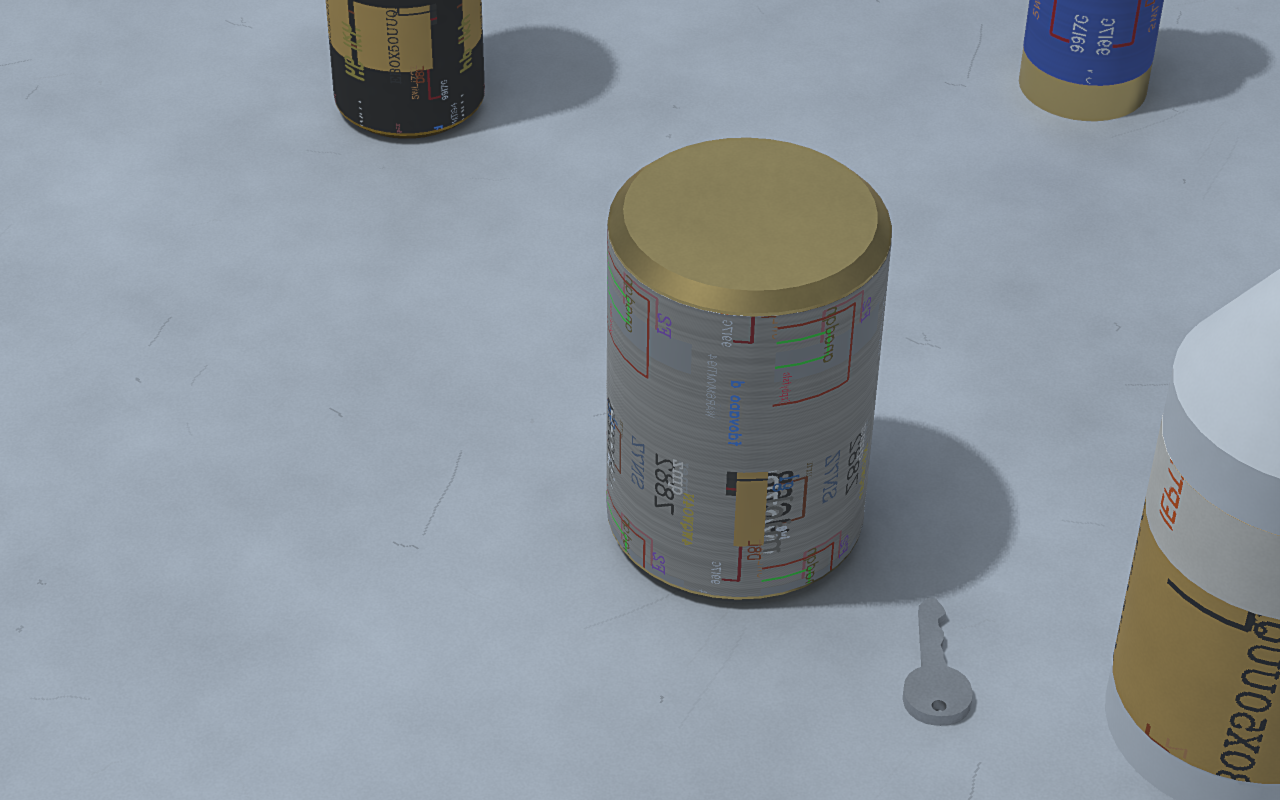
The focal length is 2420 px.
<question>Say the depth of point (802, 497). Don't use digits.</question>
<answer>Sixty-five centimetres</answer>
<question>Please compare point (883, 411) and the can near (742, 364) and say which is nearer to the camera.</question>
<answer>The can near (742, 364)</answer>
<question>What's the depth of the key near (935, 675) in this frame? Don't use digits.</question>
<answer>Sixty-five centimetres</answer>
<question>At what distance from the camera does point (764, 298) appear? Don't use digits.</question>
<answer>Sixty centimetres</answer>
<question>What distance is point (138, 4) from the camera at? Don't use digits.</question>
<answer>Ninety centimetres</answer>
